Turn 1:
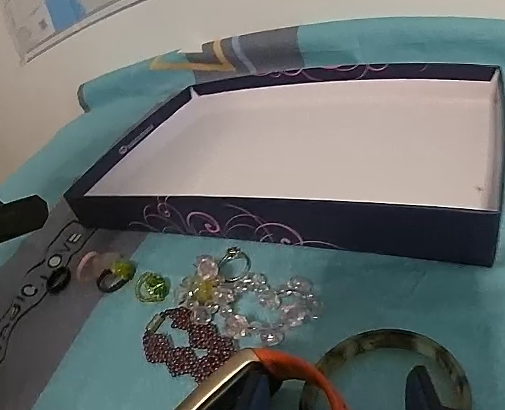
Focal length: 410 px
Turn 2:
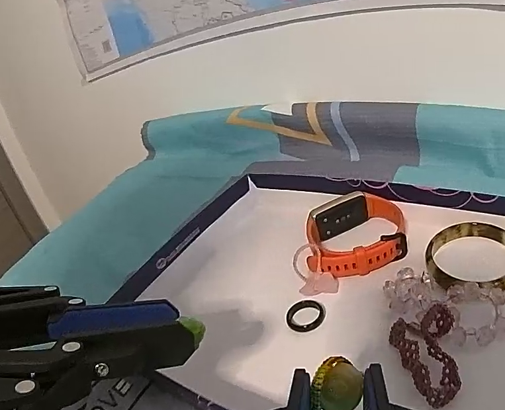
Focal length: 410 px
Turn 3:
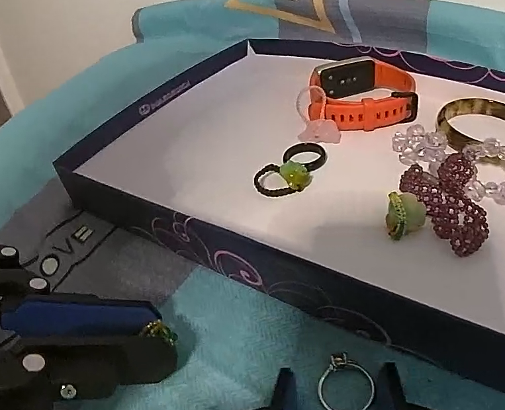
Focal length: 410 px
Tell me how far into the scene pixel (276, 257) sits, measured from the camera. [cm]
Its depth is about 12.6 cm.

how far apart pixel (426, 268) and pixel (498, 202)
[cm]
Somewhere around 5.4 cm.

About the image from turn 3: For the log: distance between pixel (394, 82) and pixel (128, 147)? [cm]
Straight line: 17.5 cm.

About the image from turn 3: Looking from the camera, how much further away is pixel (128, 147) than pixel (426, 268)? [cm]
Around 10.6 cm deeper.

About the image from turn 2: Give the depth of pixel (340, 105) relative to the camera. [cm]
About 39.7 cm.

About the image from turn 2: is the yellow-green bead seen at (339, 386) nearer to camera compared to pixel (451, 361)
yes

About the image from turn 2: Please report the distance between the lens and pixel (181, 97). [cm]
Depth: 57.4 cm.

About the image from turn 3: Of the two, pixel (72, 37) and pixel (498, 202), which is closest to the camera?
Pixel (498, 202) is nearer the lens.

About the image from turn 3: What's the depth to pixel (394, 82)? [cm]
It's about 25.0 cm away.

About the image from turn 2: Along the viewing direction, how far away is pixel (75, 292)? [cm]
Maybe 34.7 cm.

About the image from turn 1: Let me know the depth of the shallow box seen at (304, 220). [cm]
Close to 19.3 cm.

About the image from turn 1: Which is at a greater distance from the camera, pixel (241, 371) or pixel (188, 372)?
Pixel (188, 372) sits farther back.

